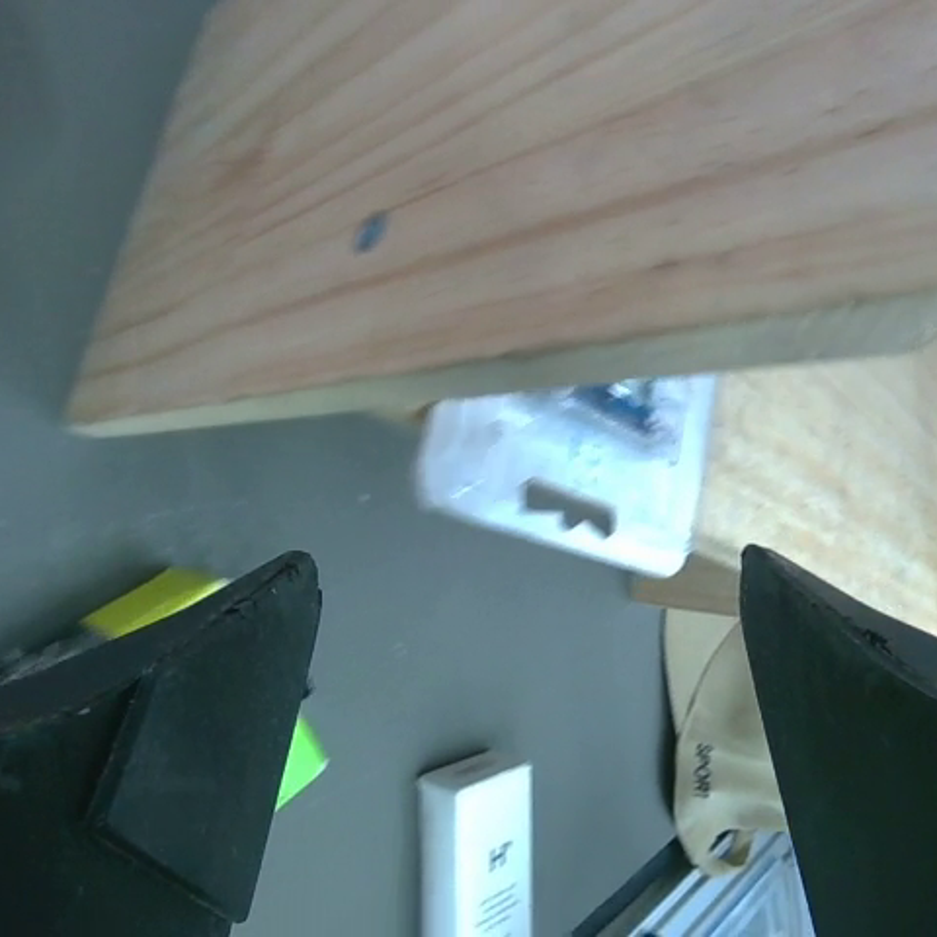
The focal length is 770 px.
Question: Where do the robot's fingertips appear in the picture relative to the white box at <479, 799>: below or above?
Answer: above

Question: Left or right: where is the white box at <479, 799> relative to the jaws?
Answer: left

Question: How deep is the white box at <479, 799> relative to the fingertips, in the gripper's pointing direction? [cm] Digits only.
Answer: 4.8

